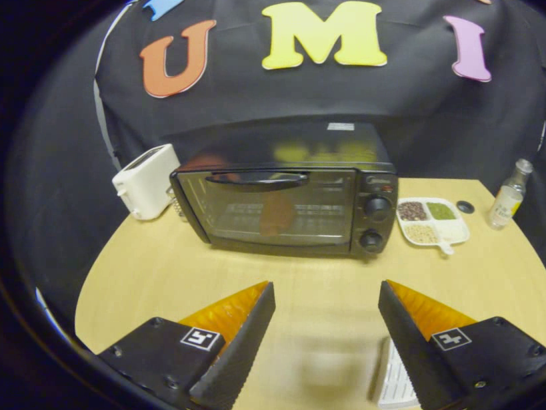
Which one is more distant from the lens: the toaster oven at pixel 287,210 or the point at 431,214?
The point at 431,214.
Estimate the distance between the camera and the point at 484,262. Report lengths in inches.
Its depth is about 9.6 inches.
Q: distance between the point at 469,139 and the toaster oven at pixel 287,210 (inches)?
I'd say 27.4 inches.
How much is the distance from the point at 484,262 to the point at 175,181 (inches)?
Straight line: 23.4 inches.
Hey, which is nearer the camera, the point at 408,262 or the point at 469,139?
The point at 408,262 is closer.
the point at 395,199 or the point at 399,292 nearer to camera
It's the point at 399,292.
Range to the point at 175,181 (inches)?
Somewhere near 13.0 inches.
